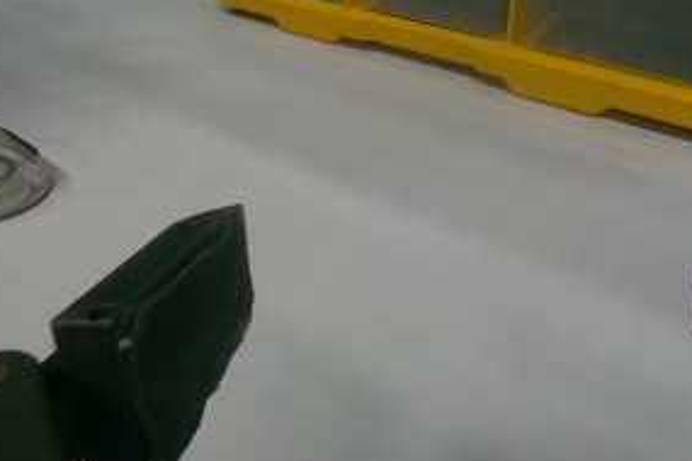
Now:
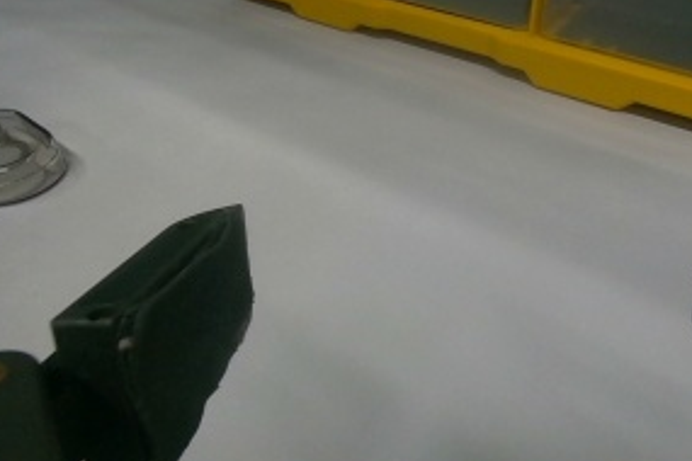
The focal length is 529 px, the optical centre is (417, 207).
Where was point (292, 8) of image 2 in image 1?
[276, 22]
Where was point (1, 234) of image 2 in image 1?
out of view
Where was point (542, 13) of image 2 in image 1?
[519, 21]
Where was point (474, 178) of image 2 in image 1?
[456, 184]
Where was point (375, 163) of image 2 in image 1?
[359, 172]
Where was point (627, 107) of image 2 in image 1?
[604, 113]
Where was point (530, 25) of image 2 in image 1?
[508, 33]
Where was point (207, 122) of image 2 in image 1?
[193, 135]
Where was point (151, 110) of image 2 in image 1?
[137, 124]
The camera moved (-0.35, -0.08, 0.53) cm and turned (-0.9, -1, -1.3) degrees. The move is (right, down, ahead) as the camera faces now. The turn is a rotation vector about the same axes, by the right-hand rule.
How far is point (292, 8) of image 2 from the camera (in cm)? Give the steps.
Same point in image 1: (276, 22)
Lens distortion: small
Without the rotation = (276, 22) rotated by (0.9, 1, 1.3) degrees = (289, 10)
Shift in x = 289 - 292 = -3 px, too small to triangulate
Depth ~ 40.2 cm
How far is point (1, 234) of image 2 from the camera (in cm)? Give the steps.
Same point in image 1: out of view, so can't triangulate
Depth ~ 22.2 cm
